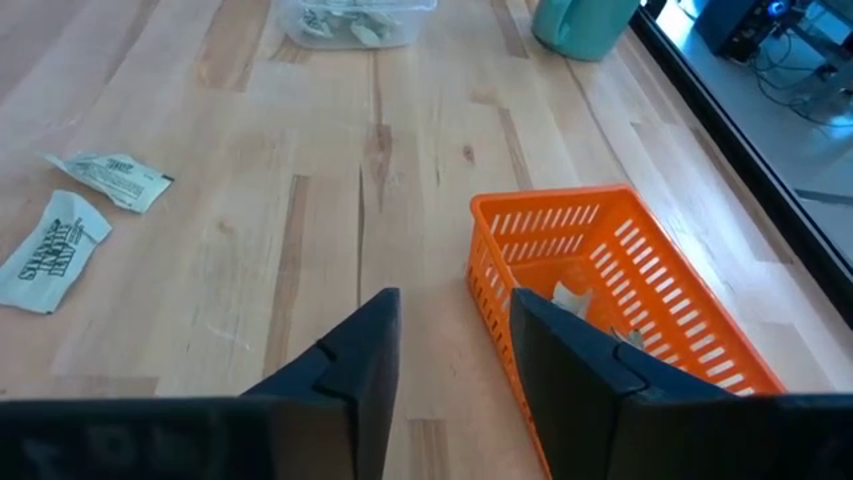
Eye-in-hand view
- fingertip-to-basket at column 581, row 238 distance (cm): 19.4
- end effector to the green-white packet at column 113, row 174 axial (cm): 14.4
- sideways move to the green-white packet at column 113, row 174 (cm; positive means right): -18.5
